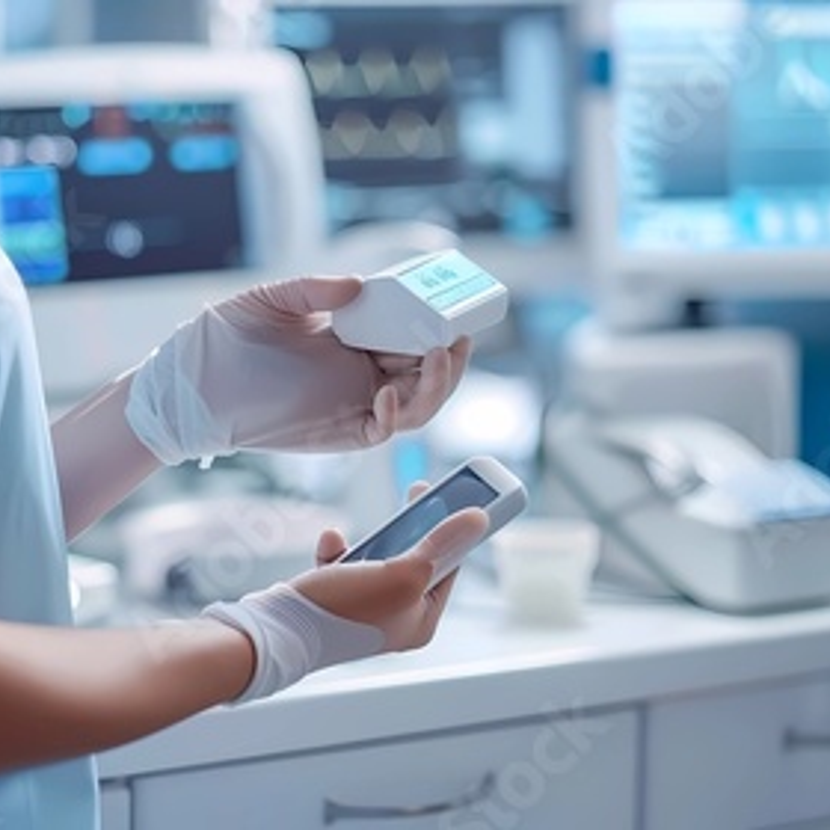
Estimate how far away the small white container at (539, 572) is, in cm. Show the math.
Edges: (544, 517), (544, 626)
Actual size ~ 10.7 cm
Size in the image = 626 - 517 = 109 px
Focal length ~ 1880 px
Depth = focal length * actual size / size in the image = 1880 * 10.7 / 109 = 184.6 cm
